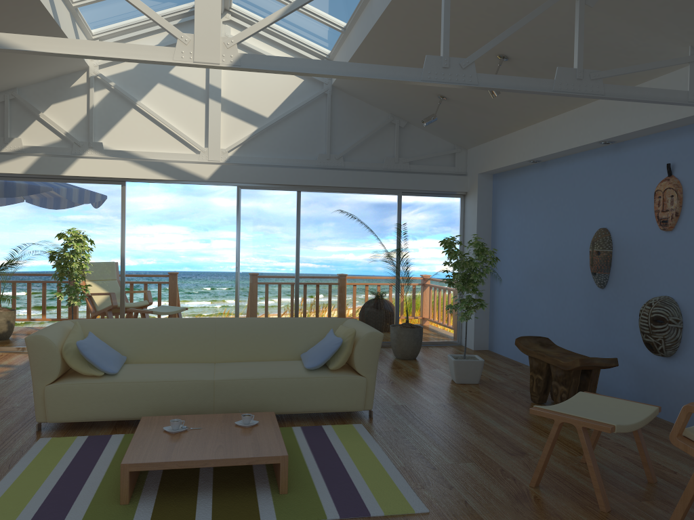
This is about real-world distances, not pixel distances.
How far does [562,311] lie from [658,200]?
1.67 metres

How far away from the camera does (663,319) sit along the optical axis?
4.42 m

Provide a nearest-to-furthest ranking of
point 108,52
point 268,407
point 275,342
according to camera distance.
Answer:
point 108,52 → point 268,407 → point 275,342

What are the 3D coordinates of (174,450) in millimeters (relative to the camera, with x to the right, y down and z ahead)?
(-877, 970, 3056)

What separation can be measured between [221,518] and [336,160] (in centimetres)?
529

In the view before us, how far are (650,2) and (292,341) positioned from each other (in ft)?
11.2

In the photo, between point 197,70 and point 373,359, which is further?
point 197,70

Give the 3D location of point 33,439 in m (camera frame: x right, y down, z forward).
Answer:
(-2.00, 1.14, 3.83)

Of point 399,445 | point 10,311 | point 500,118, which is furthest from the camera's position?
point 10,311

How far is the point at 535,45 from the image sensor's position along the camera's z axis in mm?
4636

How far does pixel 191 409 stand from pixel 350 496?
1.54 m

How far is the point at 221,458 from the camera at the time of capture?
2.96 m

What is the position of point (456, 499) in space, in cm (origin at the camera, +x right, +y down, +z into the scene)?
(55, 121, 304)

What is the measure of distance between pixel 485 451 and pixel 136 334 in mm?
2742

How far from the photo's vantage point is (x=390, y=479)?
325 cm

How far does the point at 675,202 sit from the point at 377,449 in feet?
9.30

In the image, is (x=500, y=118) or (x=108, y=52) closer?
(x=108, y=52)

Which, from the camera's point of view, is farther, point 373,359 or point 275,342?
point 275,342

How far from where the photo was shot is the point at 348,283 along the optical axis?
24.7 feet

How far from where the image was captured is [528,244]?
6597mm

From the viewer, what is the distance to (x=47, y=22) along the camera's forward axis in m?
5.39

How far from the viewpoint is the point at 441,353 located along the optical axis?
7212 millimetres

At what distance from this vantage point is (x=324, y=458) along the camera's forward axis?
139 inches
